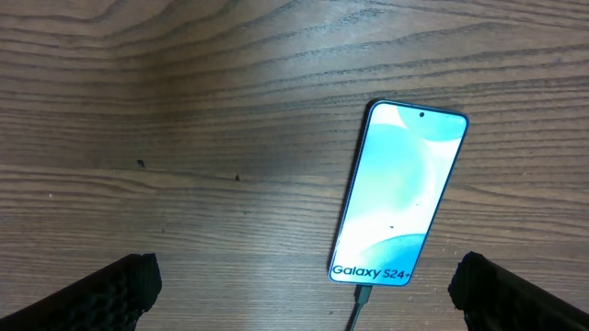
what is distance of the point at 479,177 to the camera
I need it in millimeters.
approximately 242mm

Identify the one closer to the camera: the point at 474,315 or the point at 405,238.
the point at 474,315

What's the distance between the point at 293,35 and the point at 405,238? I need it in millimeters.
approximately 180mm

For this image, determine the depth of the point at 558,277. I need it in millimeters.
approximately 291mm

